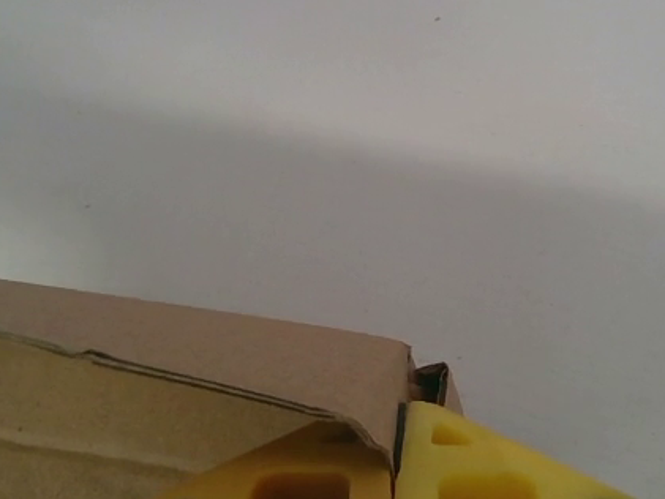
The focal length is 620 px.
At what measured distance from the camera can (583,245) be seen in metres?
0.204

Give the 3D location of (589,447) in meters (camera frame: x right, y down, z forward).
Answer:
(0.079, 0.061, 0.185)

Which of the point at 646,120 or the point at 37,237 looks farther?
the point at 37,237

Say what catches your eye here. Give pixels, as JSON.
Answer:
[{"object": "box", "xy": [78, 416]}]

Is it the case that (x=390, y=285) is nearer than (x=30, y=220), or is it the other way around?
(x=390, y=285)

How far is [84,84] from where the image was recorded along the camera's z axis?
0.285 meters

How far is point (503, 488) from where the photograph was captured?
0.235 ft

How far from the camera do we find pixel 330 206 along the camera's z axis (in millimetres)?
234

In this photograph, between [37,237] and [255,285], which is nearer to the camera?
[255,285]

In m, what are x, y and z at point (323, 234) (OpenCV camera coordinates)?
(-0.003, -0.006, 0.231)

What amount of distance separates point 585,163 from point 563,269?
41 mm

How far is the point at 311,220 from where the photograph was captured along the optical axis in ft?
0.767

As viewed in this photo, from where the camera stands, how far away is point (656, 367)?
0.611 ft

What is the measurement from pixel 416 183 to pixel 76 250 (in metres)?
0.137

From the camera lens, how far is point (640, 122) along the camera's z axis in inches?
8.38

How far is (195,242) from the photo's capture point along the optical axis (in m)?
0.243

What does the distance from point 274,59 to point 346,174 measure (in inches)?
2.63

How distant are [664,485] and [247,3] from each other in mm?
249
